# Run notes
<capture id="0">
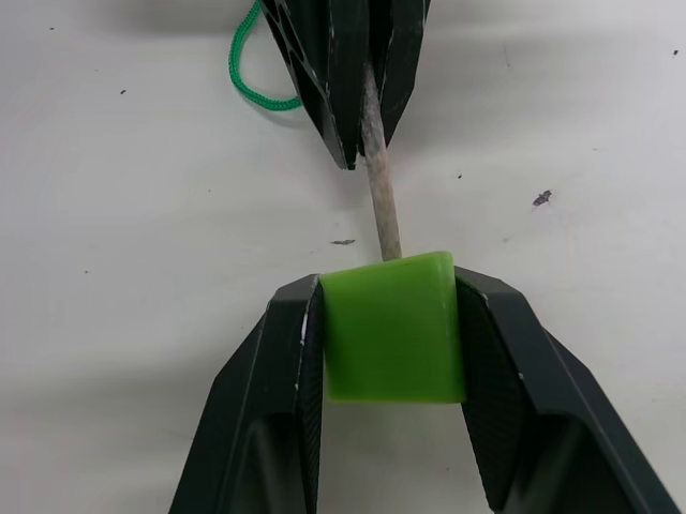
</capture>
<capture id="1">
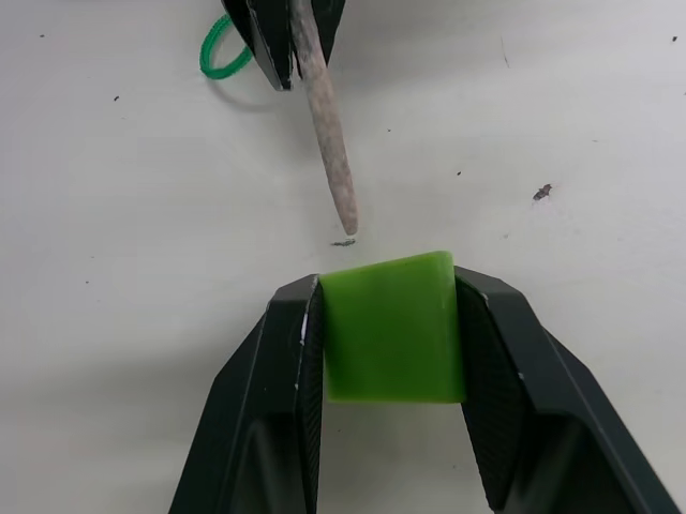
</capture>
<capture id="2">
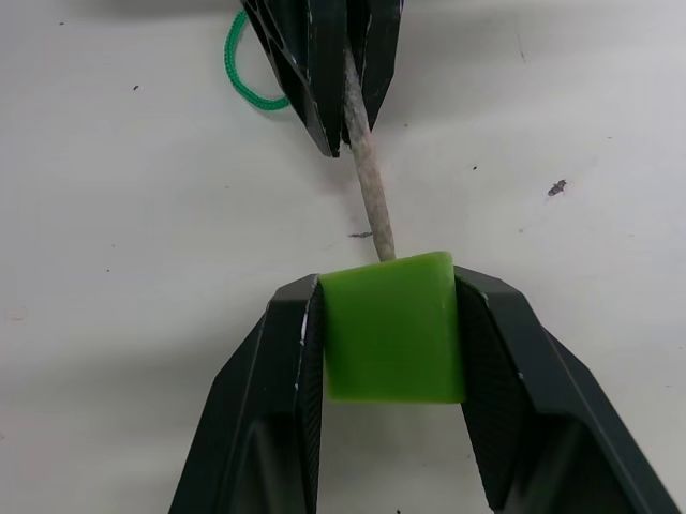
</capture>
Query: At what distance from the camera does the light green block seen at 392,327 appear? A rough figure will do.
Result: 8 cm.
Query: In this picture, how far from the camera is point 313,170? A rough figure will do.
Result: 12 cm.
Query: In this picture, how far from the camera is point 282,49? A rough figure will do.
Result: 9 cm.
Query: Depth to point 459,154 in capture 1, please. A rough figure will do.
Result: 12 cm.
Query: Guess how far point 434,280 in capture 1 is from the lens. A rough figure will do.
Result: 8 cm.
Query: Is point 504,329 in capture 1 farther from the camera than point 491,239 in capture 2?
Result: No.
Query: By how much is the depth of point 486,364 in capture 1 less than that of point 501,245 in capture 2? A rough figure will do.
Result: 4 cm.
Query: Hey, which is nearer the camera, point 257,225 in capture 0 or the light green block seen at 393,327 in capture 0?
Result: The light green block seen at 393,327 in capture 0.
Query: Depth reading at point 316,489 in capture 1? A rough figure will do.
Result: 7 cm.
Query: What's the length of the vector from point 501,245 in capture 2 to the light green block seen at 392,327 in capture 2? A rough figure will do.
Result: 5 cm.
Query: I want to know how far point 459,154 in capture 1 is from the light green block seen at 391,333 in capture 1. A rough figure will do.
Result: 6 cm.
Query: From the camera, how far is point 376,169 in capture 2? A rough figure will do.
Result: 10 cm.
